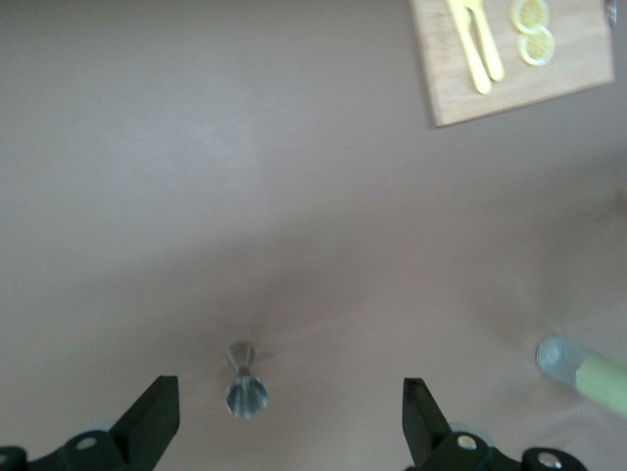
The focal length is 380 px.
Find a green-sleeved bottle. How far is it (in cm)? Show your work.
Pixel: (588, 371)
Endpoints: (578, 390), (598, 352)
Size in pixels = sqrt((598 - 578)^2 + (390 - 352)^2) = 43 px
Real size ≈ 7.0 cm
Depth = focal length * real size / size in pixels = 380 * 7.0 / 43 = 61.9 cm
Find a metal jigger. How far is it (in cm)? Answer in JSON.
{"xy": [246, 384], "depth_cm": 44.4}
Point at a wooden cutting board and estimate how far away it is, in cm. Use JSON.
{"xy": [549, 88], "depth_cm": 59.1}
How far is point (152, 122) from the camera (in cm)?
47.1
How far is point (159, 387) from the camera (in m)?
0.137
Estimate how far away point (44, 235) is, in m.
0.458
